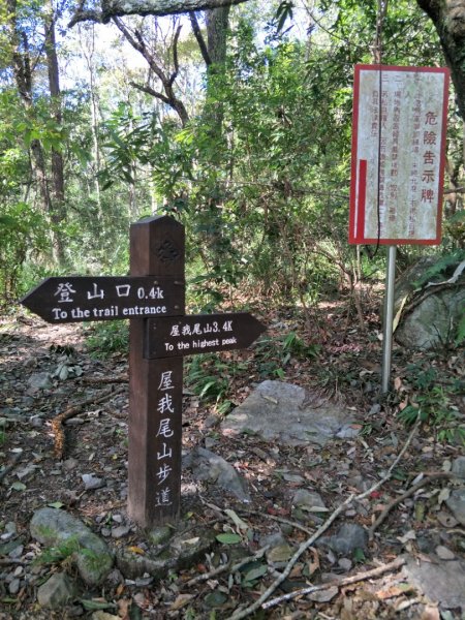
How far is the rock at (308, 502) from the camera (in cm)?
301.2
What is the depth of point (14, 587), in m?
2.318
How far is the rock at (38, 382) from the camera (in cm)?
478.1
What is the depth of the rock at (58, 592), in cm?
224.0
